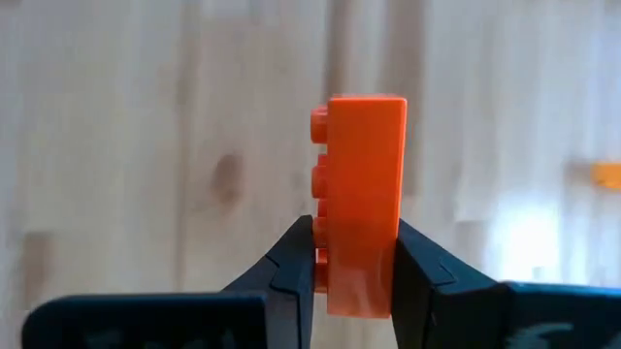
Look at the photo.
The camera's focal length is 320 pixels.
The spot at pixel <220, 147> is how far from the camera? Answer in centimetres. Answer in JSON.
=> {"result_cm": 21}
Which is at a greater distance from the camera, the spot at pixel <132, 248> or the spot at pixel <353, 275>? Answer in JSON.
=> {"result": "spot at pixel <132, 248>"}
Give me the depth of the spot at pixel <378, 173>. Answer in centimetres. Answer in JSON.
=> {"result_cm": 8}
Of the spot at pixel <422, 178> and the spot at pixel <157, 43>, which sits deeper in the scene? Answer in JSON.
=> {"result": "spot at pixel <422, 178>"}
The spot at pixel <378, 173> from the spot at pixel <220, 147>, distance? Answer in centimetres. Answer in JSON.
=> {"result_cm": 16}
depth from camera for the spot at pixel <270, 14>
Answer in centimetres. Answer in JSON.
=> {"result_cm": 22}
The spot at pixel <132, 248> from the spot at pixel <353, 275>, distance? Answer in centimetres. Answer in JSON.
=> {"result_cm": 17}
